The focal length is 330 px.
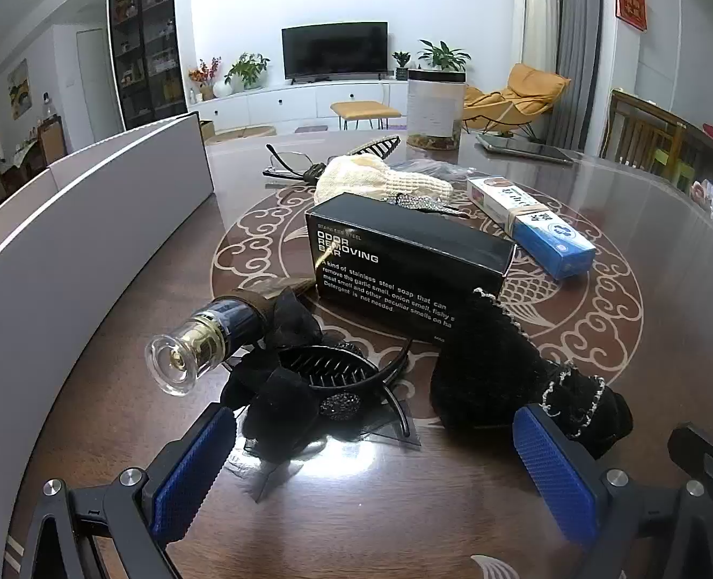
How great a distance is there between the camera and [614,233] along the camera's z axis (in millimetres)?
314

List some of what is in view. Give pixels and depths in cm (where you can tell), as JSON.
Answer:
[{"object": "tablet", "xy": [526, 149], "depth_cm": 50.9}, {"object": "dark wood table", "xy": [359, 546], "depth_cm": 11.3}, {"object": "small glass-capped bottle", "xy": [204, 347]}, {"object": "black beaded pouch", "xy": [510, 369], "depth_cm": 12.9}, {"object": "lace bow", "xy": [322, 374]}, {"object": "blue-white box", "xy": [531, 219], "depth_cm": 26.5}]

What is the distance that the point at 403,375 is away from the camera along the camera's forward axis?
0.606ft

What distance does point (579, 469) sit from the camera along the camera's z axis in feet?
0.20

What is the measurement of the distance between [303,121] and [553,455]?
10.423 ft

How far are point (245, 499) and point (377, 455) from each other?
71mm

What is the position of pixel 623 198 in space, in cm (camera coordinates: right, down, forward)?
(44.6, -16.5, 40.9)

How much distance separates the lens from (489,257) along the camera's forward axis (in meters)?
0.16

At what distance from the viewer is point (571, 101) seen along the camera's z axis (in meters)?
2.08

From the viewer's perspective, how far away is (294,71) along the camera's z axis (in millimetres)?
2577

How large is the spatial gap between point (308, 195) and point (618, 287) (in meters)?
0.34

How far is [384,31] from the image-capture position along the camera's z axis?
2347mm

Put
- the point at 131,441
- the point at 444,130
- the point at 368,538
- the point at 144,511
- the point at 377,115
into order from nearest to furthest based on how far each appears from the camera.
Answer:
the point at 144,511 → the point at 368,538 → the point at 131,441 → the point at 444,130 → the point at 377,115

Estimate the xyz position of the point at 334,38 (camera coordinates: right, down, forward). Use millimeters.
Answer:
(-229, -2307, 2391)

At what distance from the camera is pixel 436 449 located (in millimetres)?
148

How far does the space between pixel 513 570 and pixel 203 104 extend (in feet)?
11.49

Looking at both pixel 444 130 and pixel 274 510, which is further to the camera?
pixel 444 130

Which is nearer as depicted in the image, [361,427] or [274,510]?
[274,510]
